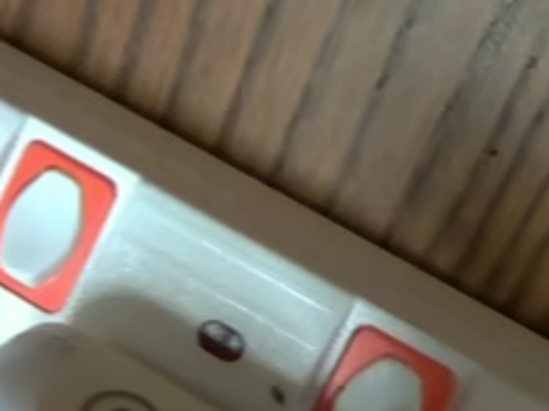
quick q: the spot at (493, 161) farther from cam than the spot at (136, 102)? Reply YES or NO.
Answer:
NO
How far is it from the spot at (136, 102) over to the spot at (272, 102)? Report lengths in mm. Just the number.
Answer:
25
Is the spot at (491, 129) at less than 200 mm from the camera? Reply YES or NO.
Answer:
YES
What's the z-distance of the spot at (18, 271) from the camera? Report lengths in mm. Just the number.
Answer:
125
